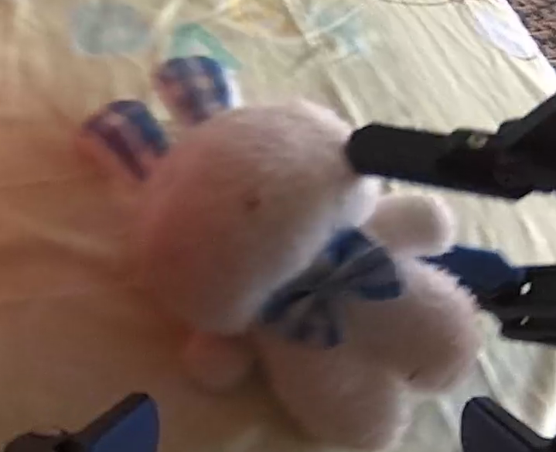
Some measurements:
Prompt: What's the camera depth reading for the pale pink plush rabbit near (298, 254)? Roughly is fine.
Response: About 16 cm

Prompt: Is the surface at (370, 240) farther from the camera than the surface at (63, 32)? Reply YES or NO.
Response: NO

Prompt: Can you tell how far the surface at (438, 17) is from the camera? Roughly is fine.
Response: About 36 cm

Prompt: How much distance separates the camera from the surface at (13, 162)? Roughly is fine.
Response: About 21 cm

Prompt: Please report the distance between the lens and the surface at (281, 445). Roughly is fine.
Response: About 18 cm

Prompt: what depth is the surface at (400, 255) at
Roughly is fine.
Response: About 17 cm

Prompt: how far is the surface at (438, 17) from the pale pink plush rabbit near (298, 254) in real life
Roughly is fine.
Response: About 27 cm

